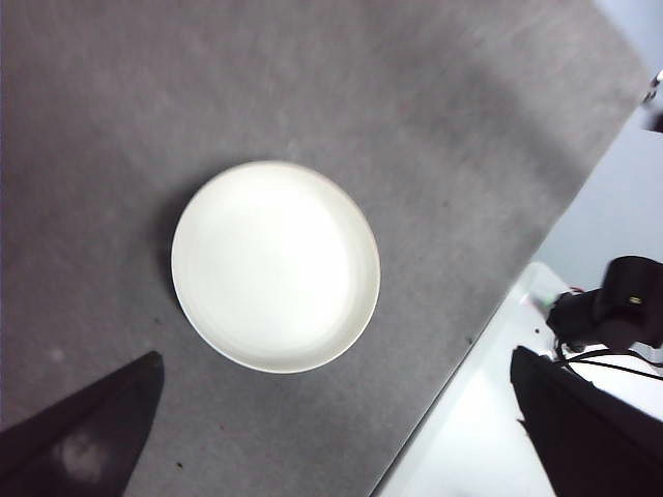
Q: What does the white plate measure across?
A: Around 20.3 cm
